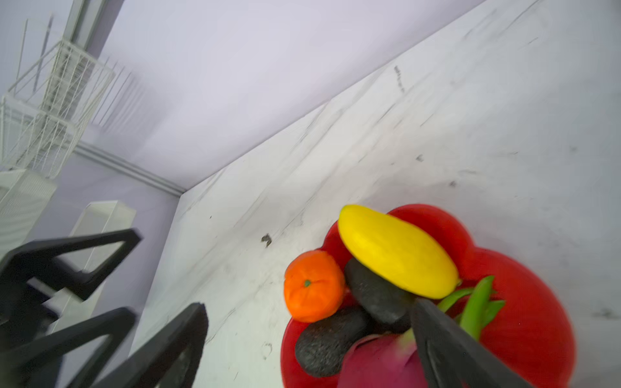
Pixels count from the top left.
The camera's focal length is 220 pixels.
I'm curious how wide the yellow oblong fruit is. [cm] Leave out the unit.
5.7
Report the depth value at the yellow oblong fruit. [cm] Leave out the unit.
20.8
